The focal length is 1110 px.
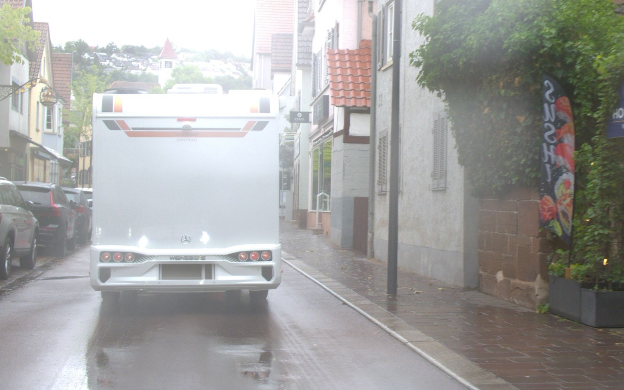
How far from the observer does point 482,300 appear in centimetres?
1492

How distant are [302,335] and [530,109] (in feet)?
12.3

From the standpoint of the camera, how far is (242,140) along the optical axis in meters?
12.9

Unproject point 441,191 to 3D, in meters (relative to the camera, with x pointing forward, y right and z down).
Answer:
(17.96, 2.13, 0.01)

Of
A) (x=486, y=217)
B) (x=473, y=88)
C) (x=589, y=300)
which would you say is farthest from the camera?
(x=486, y=217)

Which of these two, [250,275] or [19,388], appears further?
[250,275]

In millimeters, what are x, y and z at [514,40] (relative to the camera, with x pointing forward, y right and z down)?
(12778, 2352, -1720)

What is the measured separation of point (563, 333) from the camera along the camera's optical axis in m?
11.6

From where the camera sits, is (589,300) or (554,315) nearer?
(589,300)

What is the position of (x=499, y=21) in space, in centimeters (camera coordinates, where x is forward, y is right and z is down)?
(1292, 220, -195)

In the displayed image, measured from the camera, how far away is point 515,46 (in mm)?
12519

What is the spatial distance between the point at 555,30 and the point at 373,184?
51.5ft

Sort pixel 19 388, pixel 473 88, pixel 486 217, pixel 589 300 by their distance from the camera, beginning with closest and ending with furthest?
1. pixel 19 388
2. pixel 589 300
3. pixel 473 88
4. pixel 486 217

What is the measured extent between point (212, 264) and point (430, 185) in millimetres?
6883

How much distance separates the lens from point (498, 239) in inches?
589

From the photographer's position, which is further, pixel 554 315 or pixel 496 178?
pixel 496 178

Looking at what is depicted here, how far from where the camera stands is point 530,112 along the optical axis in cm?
1316

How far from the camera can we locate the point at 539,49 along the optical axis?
1243 centimetres

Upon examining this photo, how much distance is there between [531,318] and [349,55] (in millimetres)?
17493

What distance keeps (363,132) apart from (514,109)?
14.8 meters

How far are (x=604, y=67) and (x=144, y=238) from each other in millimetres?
5441

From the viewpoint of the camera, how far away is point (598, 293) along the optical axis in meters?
11.9

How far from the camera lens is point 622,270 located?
11.7 m
